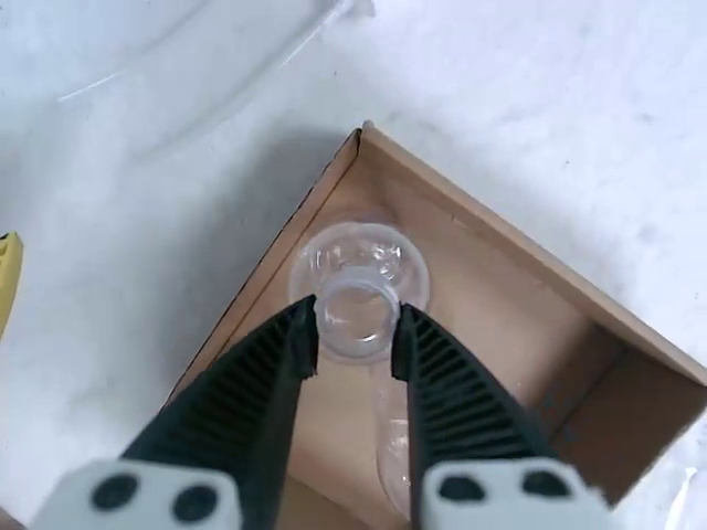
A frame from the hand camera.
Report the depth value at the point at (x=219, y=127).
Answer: 21.7 centimeters
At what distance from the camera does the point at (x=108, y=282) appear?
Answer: 22.7 centimeters
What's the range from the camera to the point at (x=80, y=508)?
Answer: 7.0 centimeters
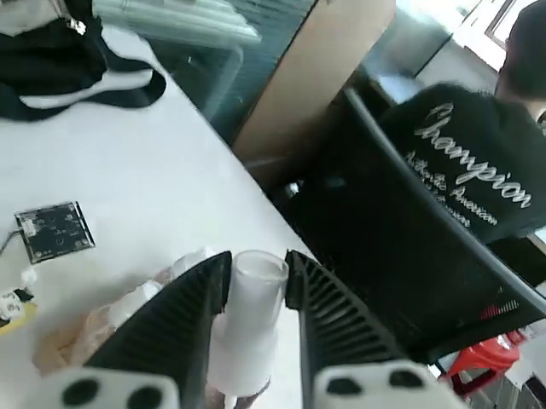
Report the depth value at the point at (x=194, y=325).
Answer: 9.5 centimeters
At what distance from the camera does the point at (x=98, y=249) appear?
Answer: 43.0 centimeters
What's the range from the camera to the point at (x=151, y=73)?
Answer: 64.7 centimeters
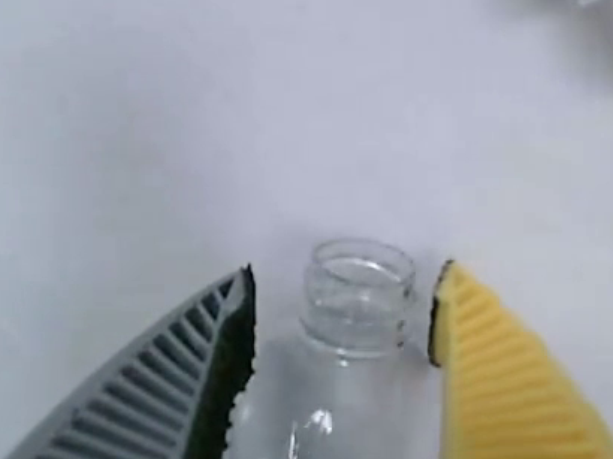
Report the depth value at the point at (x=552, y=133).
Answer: 11.7 centimeters
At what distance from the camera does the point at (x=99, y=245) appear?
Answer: 16.5 centimeters
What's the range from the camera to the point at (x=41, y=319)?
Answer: 18.0 centimeters
